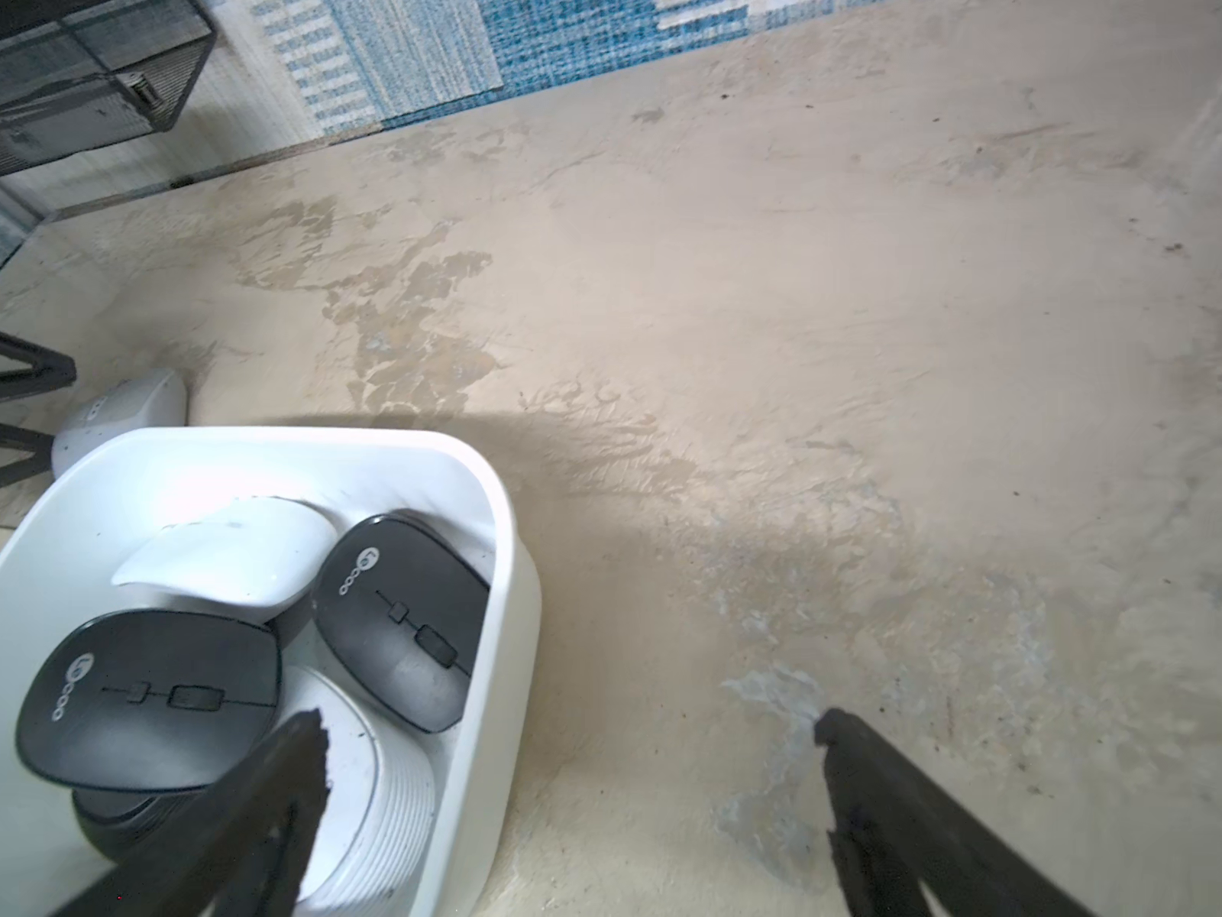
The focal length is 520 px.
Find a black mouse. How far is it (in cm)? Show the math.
Location: (156, 692)
Edges: (28, 692), (275, 711)
Apparent size = √((275 - 28)² + (711 - 692)²) = 248 px
True size ≈ 8.9 cm
Distance from the camera = focal length × true size / apparent size = 520 × 8.9 / 248 = 18.7 cm
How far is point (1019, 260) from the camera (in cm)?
23.4
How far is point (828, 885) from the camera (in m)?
0.15
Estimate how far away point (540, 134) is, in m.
0.40
